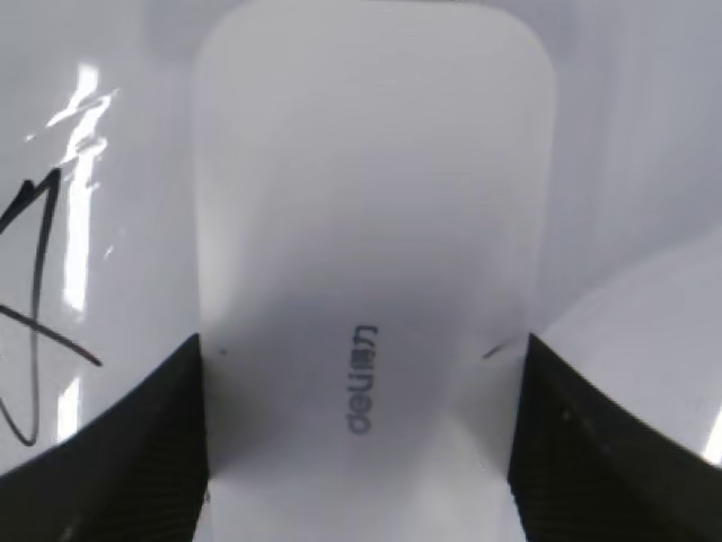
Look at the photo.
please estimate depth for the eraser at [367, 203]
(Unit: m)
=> 0.096 m.
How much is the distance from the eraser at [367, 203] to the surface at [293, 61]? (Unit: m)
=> 0.027 m.
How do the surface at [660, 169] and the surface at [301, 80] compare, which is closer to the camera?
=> The surface at [301, 80].
